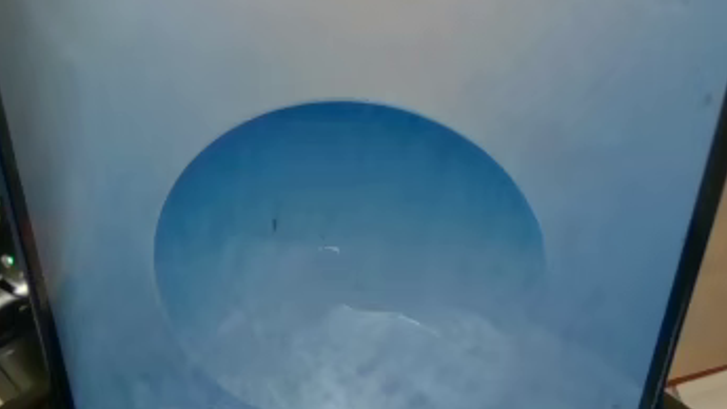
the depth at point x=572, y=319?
~79 millimeters
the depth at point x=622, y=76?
~67 millimeters
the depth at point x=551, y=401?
~85 millimeters
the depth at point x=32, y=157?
~73 millimeters
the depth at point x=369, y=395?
~85 millimeters
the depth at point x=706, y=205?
~73 millimeters
